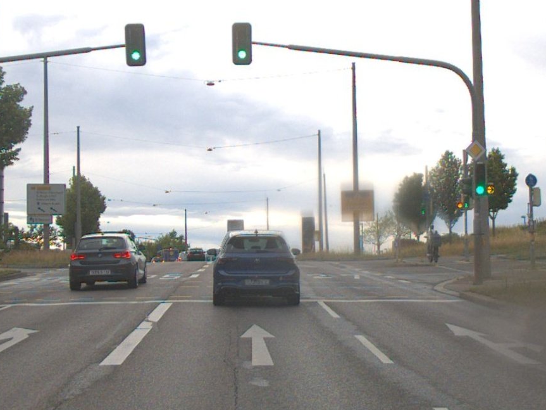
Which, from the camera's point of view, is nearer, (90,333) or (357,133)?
(90,333)

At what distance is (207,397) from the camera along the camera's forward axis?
9.28 m

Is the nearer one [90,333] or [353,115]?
[90,333]

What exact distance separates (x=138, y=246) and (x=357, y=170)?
36.0 metres

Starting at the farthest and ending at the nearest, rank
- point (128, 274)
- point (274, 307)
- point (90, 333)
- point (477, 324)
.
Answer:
point (128, 274) → point (274, 307) → point (477, 324) → point (90, 333)

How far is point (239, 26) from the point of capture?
27124 millimetres

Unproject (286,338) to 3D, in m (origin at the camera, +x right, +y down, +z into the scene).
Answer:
(0.20, 1.79, 14.45)

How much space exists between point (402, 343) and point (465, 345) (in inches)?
33.5

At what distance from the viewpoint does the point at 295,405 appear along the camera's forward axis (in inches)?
349

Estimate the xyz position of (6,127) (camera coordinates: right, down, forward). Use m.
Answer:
(-9.07, -2.51, 34.72)

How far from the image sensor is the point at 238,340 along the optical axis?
14044 millimetres

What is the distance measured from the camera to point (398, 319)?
17652 millimetres

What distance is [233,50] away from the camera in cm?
2707

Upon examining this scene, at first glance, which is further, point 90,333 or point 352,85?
point 352,85

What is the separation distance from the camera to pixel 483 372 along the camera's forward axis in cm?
1098

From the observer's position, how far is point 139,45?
27.1 m

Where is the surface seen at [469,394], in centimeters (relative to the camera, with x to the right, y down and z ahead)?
(181, 166, 941)

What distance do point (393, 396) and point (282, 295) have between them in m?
9.89

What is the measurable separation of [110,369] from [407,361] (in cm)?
339

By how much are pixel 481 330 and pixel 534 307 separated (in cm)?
340

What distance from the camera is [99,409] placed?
861cm

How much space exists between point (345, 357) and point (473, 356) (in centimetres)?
158

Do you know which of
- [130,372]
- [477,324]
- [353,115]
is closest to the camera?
[130,372]
